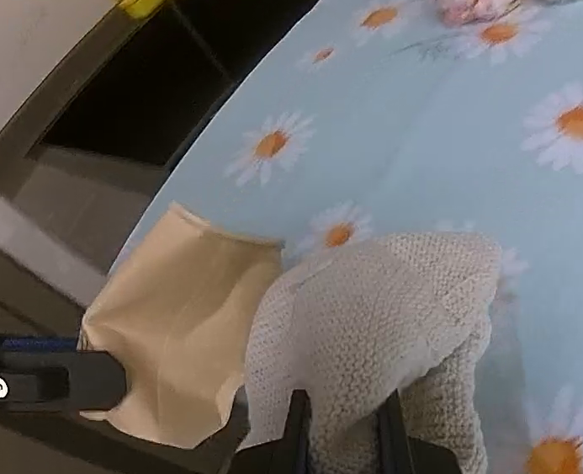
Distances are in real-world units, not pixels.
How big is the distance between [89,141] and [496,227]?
0.654m

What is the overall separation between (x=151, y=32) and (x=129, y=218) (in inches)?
18.69

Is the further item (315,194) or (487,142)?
(315,194)

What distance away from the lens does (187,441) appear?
0.165m

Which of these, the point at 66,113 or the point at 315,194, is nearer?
the point at 315,194

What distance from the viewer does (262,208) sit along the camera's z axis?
0.958ft

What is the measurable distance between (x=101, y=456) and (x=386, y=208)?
0.960 m

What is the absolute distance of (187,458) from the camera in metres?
1.119

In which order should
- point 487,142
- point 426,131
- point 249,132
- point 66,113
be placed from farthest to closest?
point 66,113 > point 249,132 > point 426,131 > point 487,142

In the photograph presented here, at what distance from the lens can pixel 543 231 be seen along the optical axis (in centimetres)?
19.0

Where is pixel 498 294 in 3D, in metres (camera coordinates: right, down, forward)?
(0.079, 0.021, 0.186)

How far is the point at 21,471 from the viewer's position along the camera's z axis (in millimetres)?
824

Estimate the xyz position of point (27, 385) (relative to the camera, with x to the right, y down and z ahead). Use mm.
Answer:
(-80, 42, 135)

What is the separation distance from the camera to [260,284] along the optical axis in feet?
0.548

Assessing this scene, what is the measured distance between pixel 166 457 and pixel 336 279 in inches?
43.69

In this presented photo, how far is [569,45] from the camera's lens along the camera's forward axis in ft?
0.801

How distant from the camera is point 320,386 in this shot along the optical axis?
10.9cm

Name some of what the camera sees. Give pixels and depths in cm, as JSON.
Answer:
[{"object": "white knitted cloth", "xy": [378, 311], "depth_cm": 11.2}]
